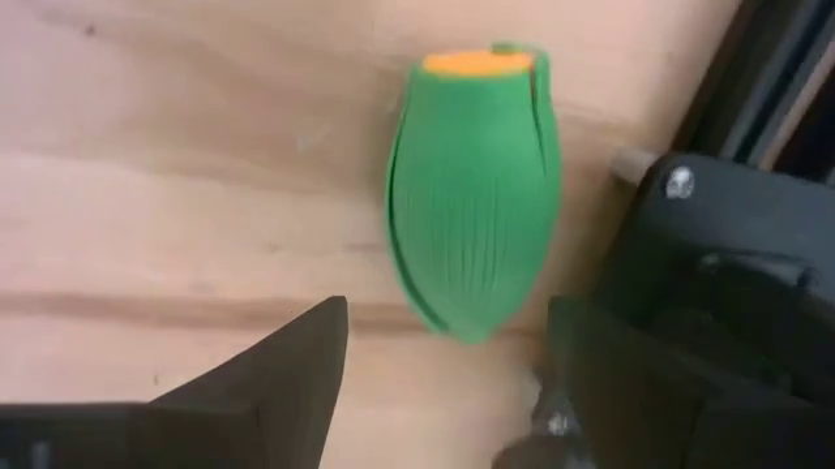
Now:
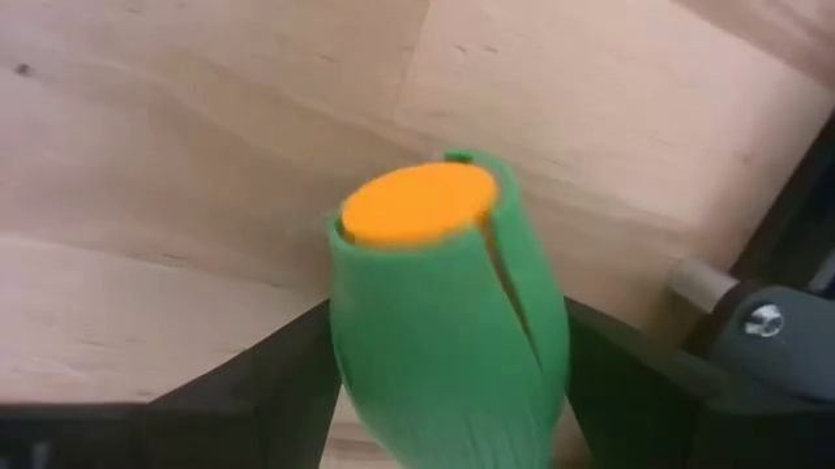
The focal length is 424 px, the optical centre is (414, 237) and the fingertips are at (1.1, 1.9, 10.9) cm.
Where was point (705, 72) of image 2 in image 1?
out of view
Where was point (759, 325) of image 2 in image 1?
[676, 188]
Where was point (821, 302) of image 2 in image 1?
[725, 164]
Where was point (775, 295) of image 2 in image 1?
[686, 161]
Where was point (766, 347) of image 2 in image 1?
[684, 209]
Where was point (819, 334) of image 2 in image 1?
[727, 195]
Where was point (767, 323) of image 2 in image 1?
[682, 185]
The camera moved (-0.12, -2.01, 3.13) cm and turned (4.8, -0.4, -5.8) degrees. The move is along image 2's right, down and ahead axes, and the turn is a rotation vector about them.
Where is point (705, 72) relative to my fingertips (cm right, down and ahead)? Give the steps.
In image 1: out of view, so can't triangulate
Estimated depth ≈ 11.8 cm
Right of the camera = (x - centre x) * depth / focal length = (705 - 414) * 11.8 / 424 = 8.1 cm
Down from the camera = (y - centre y) * depth / focal length = (72 - 237) * 11.8 / 424 = -4.6 cm
Offset = (right, down, depth) - fingertips = (8.1, -4.6, 11.8) - (1.1, 1.9, 10.9) = (7.0, -6.5, 0.9) cm
Would the fingertips close on that exact spot? no
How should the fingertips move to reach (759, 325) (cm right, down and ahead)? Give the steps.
In image 1: (676, 188)
Lens distortion: small
Without the rotation = (676, 188) rotated by (-4.8, 0.4, 5.8) degrees = (681, 250)
Shift in x = 681 - 759 = -78 px
Pixels from centre = 681 - 414 = 267 px
Depth = (focal length * move right - pixels from centre * move ahead) / shift = (424 * (-0.12) - 267 * 3.13) / (-78) = (-50.88 - 835.71) / (-78) = -886.59 / (-78) = 11.4 cm
Right of the camera = (x - centre x) * depth / focal length = (759 - 414) * 11.4 / 424 = 9.3 cm
Down from the camera = (y - centre y) * depth / focal length = (325 - 237) * 11.4 / 424 = 2.4 cm
Offset = (right, down, depth) - fingertips = (9.3, 2.4, 11.4) - (1.1, 1.9, 10.9) = (8.2, 0.5, 0.5) cm
Would the fingertips close on that exact spot? no
